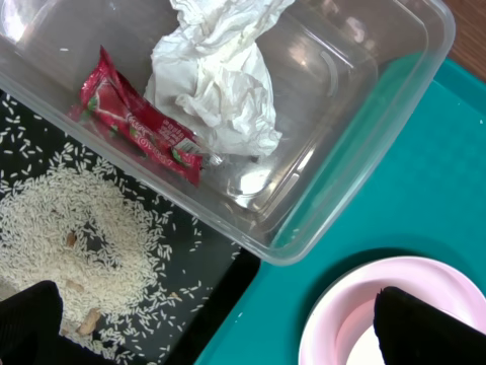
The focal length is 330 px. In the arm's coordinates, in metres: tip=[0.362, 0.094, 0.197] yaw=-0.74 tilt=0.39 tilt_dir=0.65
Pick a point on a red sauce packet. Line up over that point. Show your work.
Red sauce packet: at (111, 99)
Where the gripper would land: (205, 226)
Gap right in the picture: about -0.071 m
Gap up in the picture: about 0.087 m
Picture right, in the arm's axes = (cos(yaw), sin(yaw)) = (cos(-0.74), sin(-0.74)) = (0.738, -0.674)
Picture up, in the arm's axes = (-sin(yaw), cos(yaw)) = (0.674, 0.738)
Move = gap right * picture right + gap up * picture up = -0.071 * (0.738, -0.674) + 0.087 * (0.674, 0.738) = (0.006, 0.112) m
Goal = tip + move = (0.362, 0.094) + (0.006, 0.112) = (0.368, 0.206) m
Length of the move = sqrt(0.006^2 + 0.112^2) = 0.112 m
Already lined up (within 0.02 m)? 0.112 >= 0.02, so no
